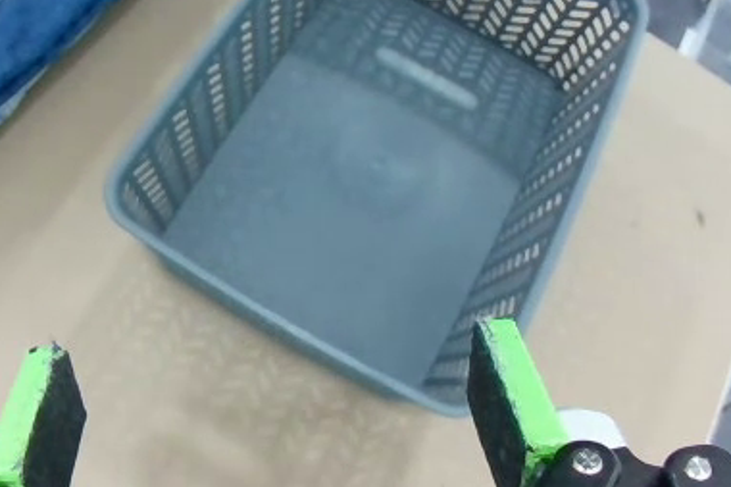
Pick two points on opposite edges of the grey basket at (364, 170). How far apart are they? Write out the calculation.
Real size ~ 22.1 cm
Edge pixels: (227, 21), (566, 230)
Apparent size = sqrt((566 - 227)**2 + (230 - 21)**2) = 398 px
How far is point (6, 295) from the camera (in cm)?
44.2
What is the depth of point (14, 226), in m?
0.460
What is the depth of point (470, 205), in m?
0.490
